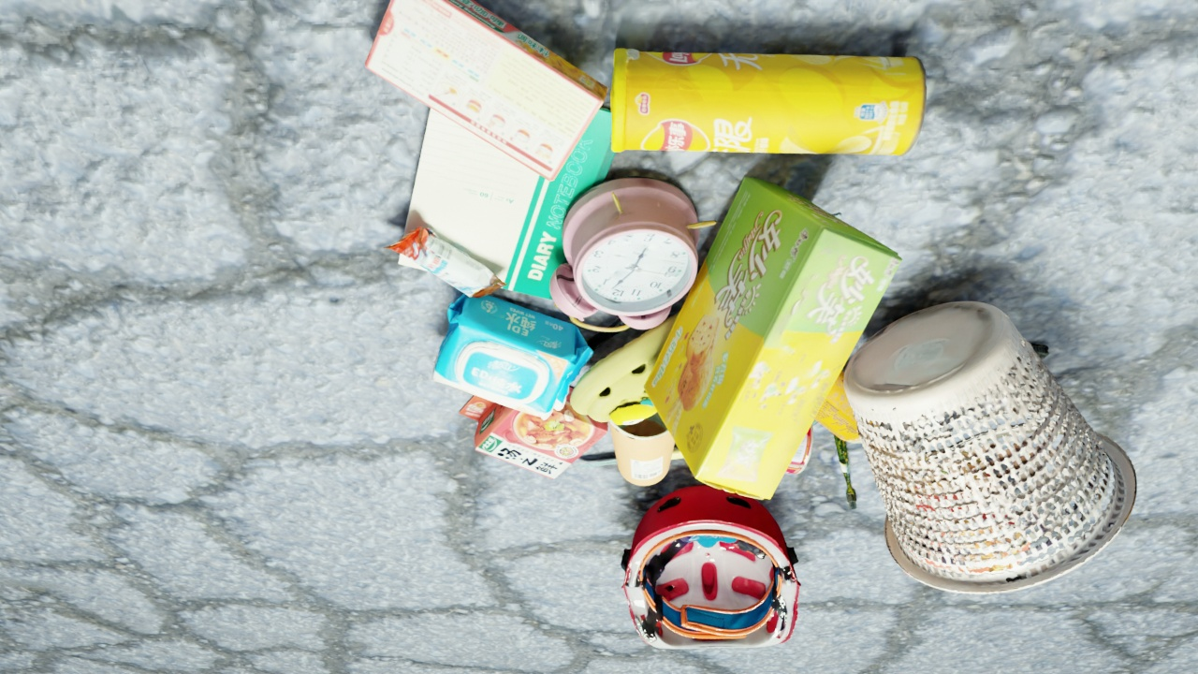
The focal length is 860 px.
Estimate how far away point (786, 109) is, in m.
0.576
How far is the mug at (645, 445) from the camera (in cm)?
91.7
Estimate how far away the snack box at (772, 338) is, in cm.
67.3
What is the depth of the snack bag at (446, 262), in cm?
74.8
